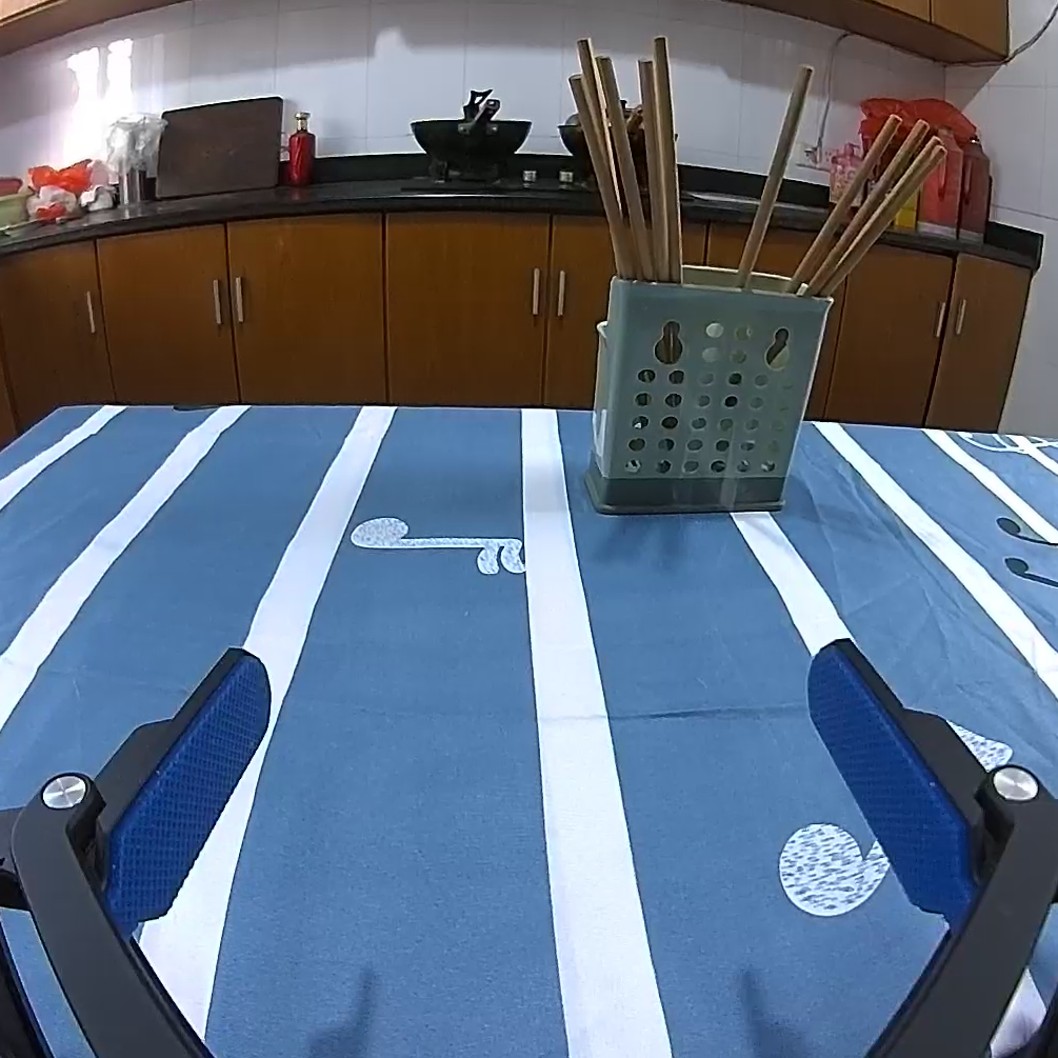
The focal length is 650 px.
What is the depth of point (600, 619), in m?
0.304
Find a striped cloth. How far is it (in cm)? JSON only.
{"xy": [539, 856], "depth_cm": 18.6}
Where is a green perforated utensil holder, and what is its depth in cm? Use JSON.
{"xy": [702, 376], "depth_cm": 36.4}
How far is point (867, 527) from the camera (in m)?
0.392
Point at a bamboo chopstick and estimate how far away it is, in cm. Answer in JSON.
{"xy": [603, 157], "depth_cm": 28.3}
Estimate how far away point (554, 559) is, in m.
0.350
